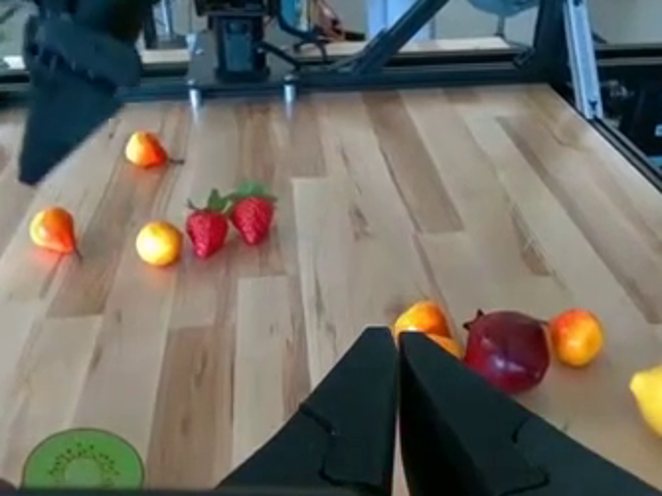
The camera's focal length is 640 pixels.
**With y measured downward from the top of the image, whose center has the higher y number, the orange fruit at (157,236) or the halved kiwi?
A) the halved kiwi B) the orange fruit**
A)

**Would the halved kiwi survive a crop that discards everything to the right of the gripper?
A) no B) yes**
B)

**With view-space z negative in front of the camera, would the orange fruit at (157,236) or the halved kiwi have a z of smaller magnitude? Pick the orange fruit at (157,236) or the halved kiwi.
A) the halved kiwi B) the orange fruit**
A)

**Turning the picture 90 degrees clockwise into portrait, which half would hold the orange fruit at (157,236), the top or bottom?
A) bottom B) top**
B)

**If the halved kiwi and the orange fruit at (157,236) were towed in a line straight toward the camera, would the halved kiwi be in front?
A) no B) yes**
B)

